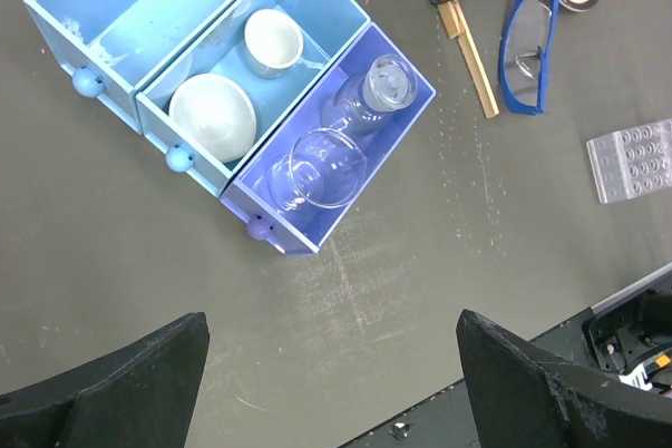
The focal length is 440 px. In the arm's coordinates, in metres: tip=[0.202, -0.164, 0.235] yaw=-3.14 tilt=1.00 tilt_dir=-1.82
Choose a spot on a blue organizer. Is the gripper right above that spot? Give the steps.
Blue organizer: at (330, 22)
Where the gripper would land: (237, 313)
Gap right in the picture ~ 0.064 m
Gap up in the picture ~ 0.235 m
Picture right, in the arm's axes = (cos(yaw), sin(yaw)) = (cos(-3.14), sin(-3.14)) = (-1.000, -0.002)
Picture up, in the arm's axes = (-sin(yaw), cos(yaw)) = (0.002, -1.000)
Move = gap right * picture right + gap up * picture up = 0.064 * (-1.000, -0.002) + 0.235 * (0.002, -1.000) = (-0.064, -0.235) m
Target = tip + move = (0.202, -0.164) + (-0.064, -0.235) = (0.138, -0.399) m
Distance to move = sqrt((-0.064)**2 + (-0.235)**2) = 0.244 m
Lined up (within 0.02 m)? 0.244 >= 0.02, so no
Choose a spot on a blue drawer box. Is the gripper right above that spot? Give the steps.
Blue drawer box: at (115, 45)
Where the gripper would land: (237, 313)
Gap right in the picture ~ -0.097 m
Gap up in the picture ~ 0.203 m
Picture right, in the arm's axes = (cos(yaw), sin(yaw)) = (cos(-3.14), sin(-3.14)) = (-1.000, -0.002)
Picture up, in the arm's axes = (-sin(yaw), cos(yaw)) = (0.002, -1.000)
Move = gap right * picture right + gap up * picture up = -0.097 * (-1.000, -0.002) + 0.203 * (0.002, -1.000) = (0.097, -0.203) m
Target = tip + move = (0.202, -0.164) + (0.097, -0.203) = (0.299, -0.367) m
Distance to move = sqrt(0.097**2 + (-0.203)**2) = 0.225 m
Lined up (within 0.02 m)? 0.225 >= 0.02, so no
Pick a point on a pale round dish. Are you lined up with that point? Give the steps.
Pale round dish: at (212, 108)
Where the gripper would land: (237, 313)
Gap right in the picture ~ -0.027 m
Gap up in the picture ~ 0.153 m
Picture right, in the arm's axes = (cos(yaw), sin(yaw)) = (cos(-3.14), sin(-3.14)) = (-1.000, -0.002)
Picture up, in the arm's axes = (-sin(yaw), cos(yaw)) = (0.002, -1.000)
Move = gap right * picture right + gap up * picture up = -0.027 * (-1.000, -0.002) + 0.153 * (0.002, -1.000) = (0.027, -0.153) m
Target = tip + move = (0.202, -0.164) + (0.027, -0.153) = (0.229, -0.317) m
Distance to move = sqrt(0.027**2 + (-0.153)**2) = 0.155 m
Lined up (within 0.02 m)? 0.155 >= 0.02, so no
